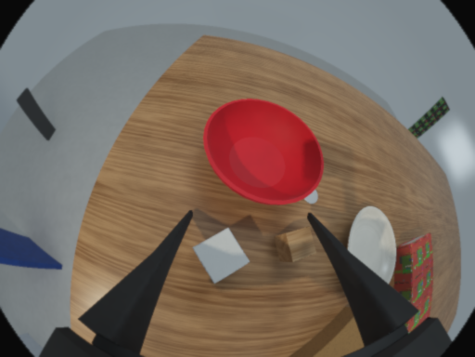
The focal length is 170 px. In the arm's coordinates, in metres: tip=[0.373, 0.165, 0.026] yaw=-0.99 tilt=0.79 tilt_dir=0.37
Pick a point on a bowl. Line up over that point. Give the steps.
Bowl: at (263, 152)
Going straight down, the gripper lands at: (247, 218)
Gap right in the picture ≈ 0.016 m
Gap up in the picture ≈ 0.072 m
Picture right, in the arm's axes = (cos(yaw), sin(yaw)) = (cos(-0.99), sin(-0.99)) = (0.549, -0.836)
Picture up, in the arm's axes = (-sin(yaw), cos(yaw)) = (0.836, 0.549)
Move = gap right · picture right + gap up · picture up = 0.016 · (0.549, -0.836) + 0.072 · (0.836, 0.549) = (0.069, 0.026) m
New position = tip + move = (0.373, 0.165) + (0.069, 0.026) = (0.442, 0.191) m
Length of the move = √(0.069² + 0.026²) = 0.074 m
Lined up before moving (within 0.02 m)? 0.074 ≥ 0.02, so no
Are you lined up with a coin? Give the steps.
Coin: at (312, 197)
Going straight down, the gripper lands at: (247, 218)
Gap right in the picture ≈ 0.073 m
Gap up in the picture ≈ 0.025 m
Picture right, in the arm's axes = (cos(yaw), sin(yaw)) = (cos(-0.99), sin(-0.99)) = (0.549, -0.836)
Picture up, in the arm's axes = (-sin(yaw), cos(yaw)) = (0.836, 0.549)
Move = gap right · picture right + gap up · picture up = 0.073 · (0.549, -0.836) + 0.025 · (0.836, 0.549) = (0.061, -0.047) m
New position = tip + move = (0.373, 0.165) + (0.061, -0.047) = (0.434, 0.118) m
Length of the move = √(0.061² + (-0.047)²) = 0.077 m
Lined up (within 0.02 m)? 0.077 ≥ 0.02, so no
